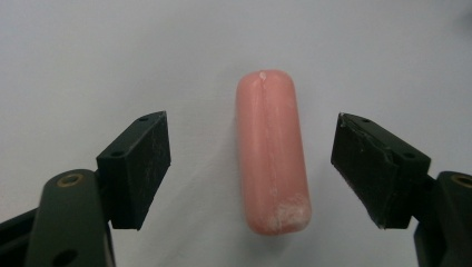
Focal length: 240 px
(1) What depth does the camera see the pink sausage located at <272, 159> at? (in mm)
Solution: 108mm
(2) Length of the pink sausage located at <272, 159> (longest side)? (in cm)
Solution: 7.6cm
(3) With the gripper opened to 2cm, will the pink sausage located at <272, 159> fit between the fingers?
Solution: No
